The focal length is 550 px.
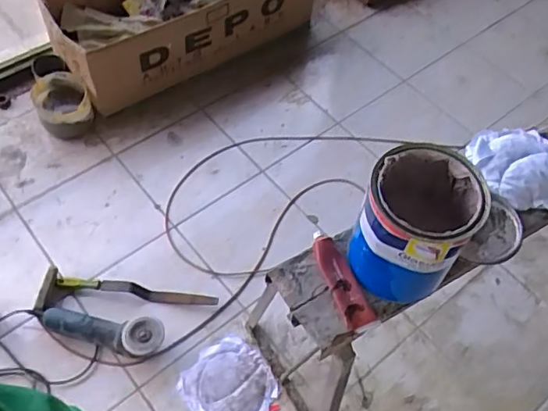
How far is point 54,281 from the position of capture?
1.41m

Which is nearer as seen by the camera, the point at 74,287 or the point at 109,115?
the point at 74,287

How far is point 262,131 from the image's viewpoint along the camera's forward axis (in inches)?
69.21

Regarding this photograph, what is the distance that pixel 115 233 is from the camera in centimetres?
152.7

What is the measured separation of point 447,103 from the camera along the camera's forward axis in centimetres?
189.2

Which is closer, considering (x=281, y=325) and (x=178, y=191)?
(x=281, y=325)

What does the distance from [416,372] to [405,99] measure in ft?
3.08

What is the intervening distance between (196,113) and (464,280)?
38.59 inches

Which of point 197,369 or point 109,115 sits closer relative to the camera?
point 197,369

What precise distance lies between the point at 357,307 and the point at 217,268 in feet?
2.13

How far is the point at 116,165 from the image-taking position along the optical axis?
65.06 inches

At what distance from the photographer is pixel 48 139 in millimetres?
1726

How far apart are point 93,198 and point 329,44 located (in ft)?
3.36

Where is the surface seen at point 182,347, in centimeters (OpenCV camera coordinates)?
(-22.6, 34.9, 136.1)

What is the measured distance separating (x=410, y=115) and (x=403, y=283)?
1103 millimetres

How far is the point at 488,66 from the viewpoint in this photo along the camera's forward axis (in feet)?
6.38

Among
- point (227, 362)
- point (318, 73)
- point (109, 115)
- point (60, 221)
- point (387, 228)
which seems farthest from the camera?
point (318, 73)

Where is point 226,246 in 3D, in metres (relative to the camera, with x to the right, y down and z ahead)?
(-0.128, 0.111, 1.502)

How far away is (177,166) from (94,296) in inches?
18.36

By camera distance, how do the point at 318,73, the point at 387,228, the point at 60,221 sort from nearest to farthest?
the point at 387,228 → the point at 60,221 → the point at 318,73

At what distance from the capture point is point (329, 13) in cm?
210.8

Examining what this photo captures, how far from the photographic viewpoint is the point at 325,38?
2052mm

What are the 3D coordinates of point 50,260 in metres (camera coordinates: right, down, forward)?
(-0.606, 0.149, 1.497)
